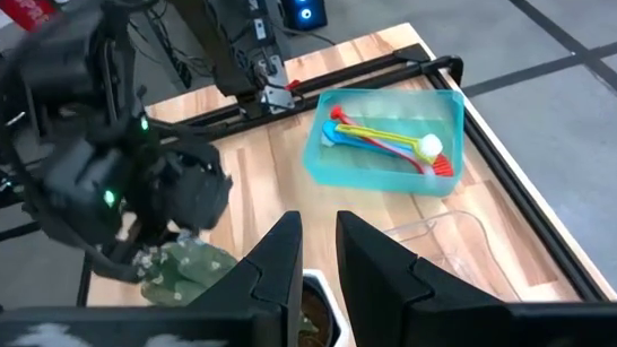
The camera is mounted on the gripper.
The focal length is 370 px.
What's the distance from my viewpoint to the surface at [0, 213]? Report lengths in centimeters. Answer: 199.3 cm
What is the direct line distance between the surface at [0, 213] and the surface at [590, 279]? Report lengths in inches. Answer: 102.2 in
